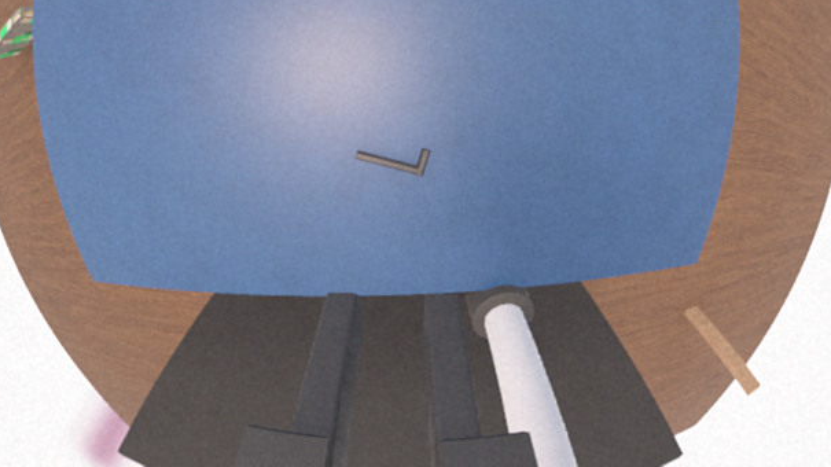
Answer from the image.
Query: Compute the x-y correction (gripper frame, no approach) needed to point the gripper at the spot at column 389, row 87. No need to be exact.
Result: Left 12 mm and up 62 mm.
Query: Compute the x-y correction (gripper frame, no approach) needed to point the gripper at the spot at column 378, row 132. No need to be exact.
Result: Left 24 mm and up 14 mm.
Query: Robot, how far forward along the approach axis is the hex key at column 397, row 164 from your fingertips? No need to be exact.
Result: ~239 mm.
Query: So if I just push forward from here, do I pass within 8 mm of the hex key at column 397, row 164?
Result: No.
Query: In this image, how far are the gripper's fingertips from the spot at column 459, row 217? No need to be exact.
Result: ~268 mm.
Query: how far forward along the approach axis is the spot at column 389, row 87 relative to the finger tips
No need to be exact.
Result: ~250 mm.
